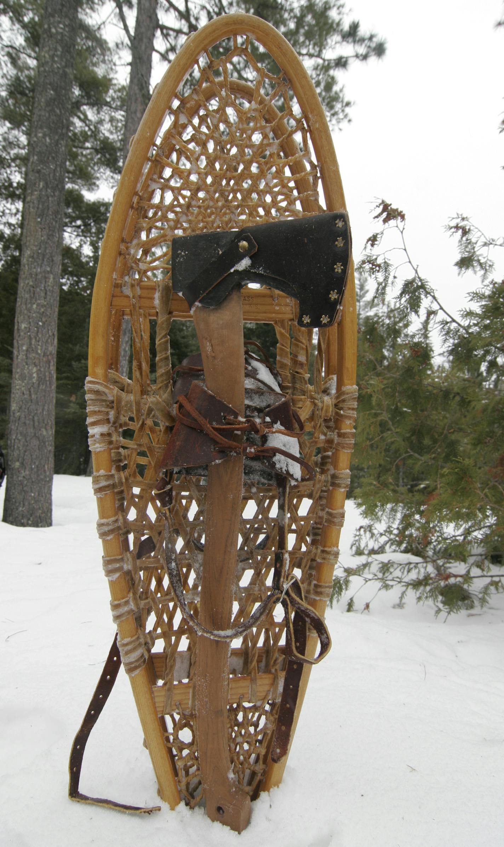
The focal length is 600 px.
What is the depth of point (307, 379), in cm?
78.7
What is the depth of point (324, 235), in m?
0.576
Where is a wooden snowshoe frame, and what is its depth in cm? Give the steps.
Position in the image: (129, 423)
Edges: (194, 803), (235, 14)
Size in pixels = √((235 - 194)² + (803 - 14)²) = 790 px
Actual size ≈ 96.7 cm
Depth = focal length × actual size / size in pixels = 600 × 96.7 / 790 = 73.4 cm
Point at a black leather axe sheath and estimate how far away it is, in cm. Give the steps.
Position in the image: (270, 263)
Edges: (172, 264), (349, 263)
Size in pixels = √((349 - 172)² + (264 - 263)²) = 177 px
Actual size ≈ 17.3 cm
Depth = focal length × actual size / size in pixels = 600 × 17.3 / 177 = 58.6 cm
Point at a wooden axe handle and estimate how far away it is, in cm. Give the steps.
Position in the image: (218, 568)
Edges: (218, 817), (231, 292)
Size in pixels = √((231 - 218)² + (817 - 292)²) = 525 px
Actual size ≈ 56.8 cm
Depth = focal length × actual size / size in pixels = 600 × 56.8 / 525 = 64.9 cm
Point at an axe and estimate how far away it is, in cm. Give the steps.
Position in the image: (218, 334)
Edges: (210, 817), (265, 224)
Size in pixels = √((265 - 210)² + (817 - 224)²) = 596 px
Actual size ≈ 61.1 cm
Depth = focal length × actual size / size in pixels = 600 × 61.1 / 596 = 61.5 cm
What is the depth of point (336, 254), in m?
0.576
